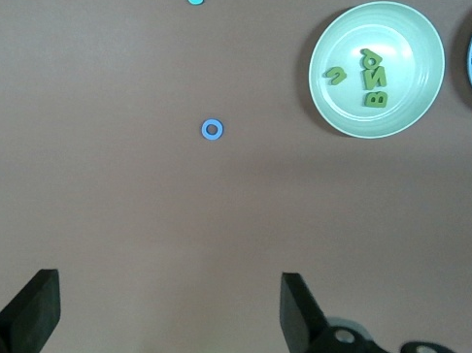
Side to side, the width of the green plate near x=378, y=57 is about 200 mm.
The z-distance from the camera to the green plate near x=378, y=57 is 566 mm.
